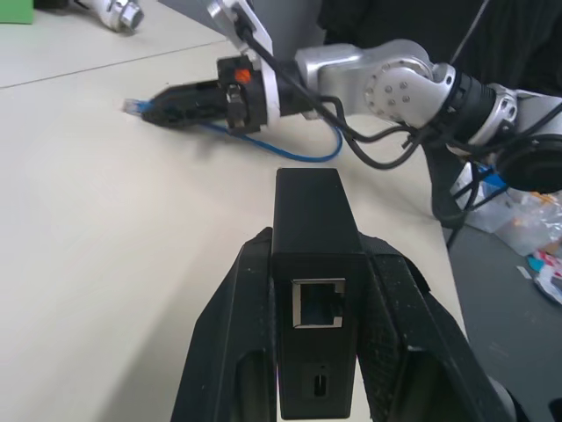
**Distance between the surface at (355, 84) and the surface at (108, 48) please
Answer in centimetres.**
28.0cm

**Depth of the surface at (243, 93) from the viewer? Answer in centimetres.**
27.6cm

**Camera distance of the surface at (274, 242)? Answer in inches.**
2.9in

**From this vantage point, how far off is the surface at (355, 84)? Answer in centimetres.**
29.7cm

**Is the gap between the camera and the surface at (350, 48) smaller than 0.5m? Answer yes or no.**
yes

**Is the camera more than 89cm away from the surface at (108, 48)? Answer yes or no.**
no

